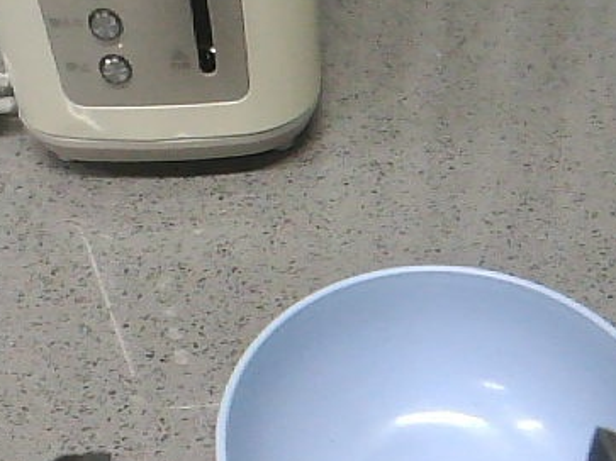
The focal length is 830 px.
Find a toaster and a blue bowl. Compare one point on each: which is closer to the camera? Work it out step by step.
Toaster: pixel (163, 41), depth ≈ 36.3 cm
Blue bowl: pixel (450, 458), depth ≈ 29.1 cm
Compare the depths: 29.1 < 36.3
Answer: blue bowl
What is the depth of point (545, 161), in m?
0.426
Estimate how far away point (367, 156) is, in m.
0.431
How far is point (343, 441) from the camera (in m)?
0.289
